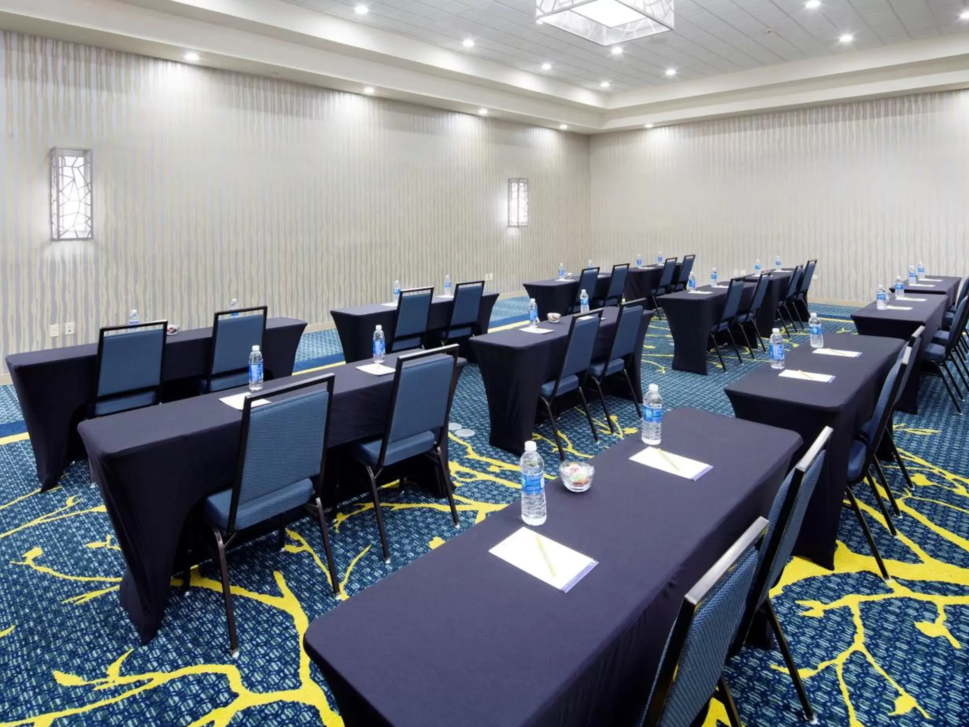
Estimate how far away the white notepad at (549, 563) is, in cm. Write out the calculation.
Endpoints: (489, 551), (597, 563)
Actual size ≈ 29.4 cm
Size in the image = √((597 - 489)² + (563 - 551)²) = 109 px
Focal length ≈ 630 px
Distance from the camera = focal length · actual size / size in the image = 630 · 29.4 / 109 = 169.9 cm
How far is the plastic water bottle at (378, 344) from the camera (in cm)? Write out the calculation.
Endpoints: (379, 324), (379, 363)
Actual size ≈ 24.2 cm
Size in the image = 363 - 324 = 39 px
Distance from the camera = focal length · actual size / size in the image = 630 · 24.2 / 39 = 390.9 cm
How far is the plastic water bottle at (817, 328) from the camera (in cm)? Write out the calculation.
Endpoints: (814, 312), (817, 349)
Actual size ≈ 25.1 cm
Size in the image = √((817 - 814)² + (349 - 312)²) = 37 px
Distance from the camera = focal length · actual size / size in the image = 630 · 25.1 / 37 = 427.4 cm
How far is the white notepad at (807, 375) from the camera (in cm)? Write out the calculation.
Endpoints: (780, 372), (833, 379)
Actual size ≈ 29.0 cm
Size in the image = √((833 - 780)² + (379 - 372)²) = 53 px
Distance from the camera = focal length · actual size / size in the image = 630 · 29.0 / 53 = 344.7 cm
